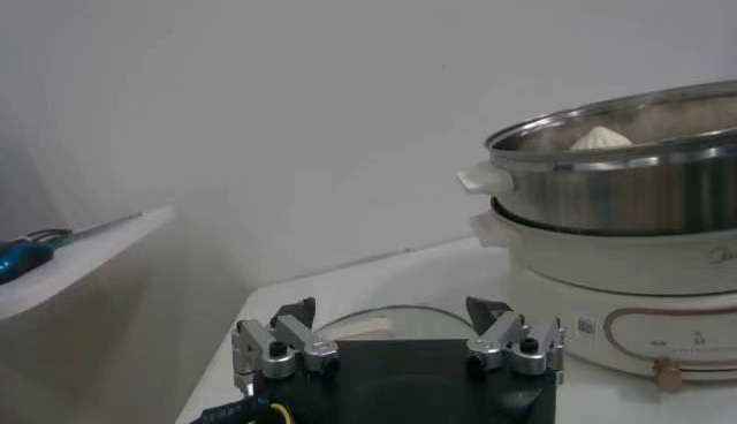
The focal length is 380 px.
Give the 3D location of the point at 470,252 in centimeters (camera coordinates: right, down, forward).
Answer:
(18.3, 6.2, 68.2)

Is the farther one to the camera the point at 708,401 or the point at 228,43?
the point at 228,43

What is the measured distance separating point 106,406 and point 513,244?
970 mm

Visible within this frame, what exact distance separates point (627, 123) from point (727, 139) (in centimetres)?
26.2

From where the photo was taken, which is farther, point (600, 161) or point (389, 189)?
point (389, 189)

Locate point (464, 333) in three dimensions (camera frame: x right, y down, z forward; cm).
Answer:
(11.7, 14.0, 46.3)

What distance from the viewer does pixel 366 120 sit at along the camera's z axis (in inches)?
27.11

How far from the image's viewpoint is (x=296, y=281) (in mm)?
764

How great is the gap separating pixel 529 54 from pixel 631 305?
1.633ft

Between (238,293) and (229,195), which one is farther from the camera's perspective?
(238,293)

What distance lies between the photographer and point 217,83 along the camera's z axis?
669 mm

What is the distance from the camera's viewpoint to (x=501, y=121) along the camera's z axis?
2.262ft

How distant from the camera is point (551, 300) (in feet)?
1.214

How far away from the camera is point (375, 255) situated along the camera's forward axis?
2.521 feet

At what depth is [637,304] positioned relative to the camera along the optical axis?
0.311 metres

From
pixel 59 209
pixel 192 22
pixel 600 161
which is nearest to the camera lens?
pixel 600 161

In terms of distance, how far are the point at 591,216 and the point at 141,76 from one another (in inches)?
28.61

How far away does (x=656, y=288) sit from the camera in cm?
30.0

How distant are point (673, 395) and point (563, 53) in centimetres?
55.6

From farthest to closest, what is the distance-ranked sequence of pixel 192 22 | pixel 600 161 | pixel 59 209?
1. pixel 59 209
2. pixel 192 22
3. pixel 600 161

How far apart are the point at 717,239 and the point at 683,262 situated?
0.086 ft

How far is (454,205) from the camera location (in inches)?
29.06

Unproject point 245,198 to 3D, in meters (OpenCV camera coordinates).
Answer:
(-0.237, -0.038, 0.732)
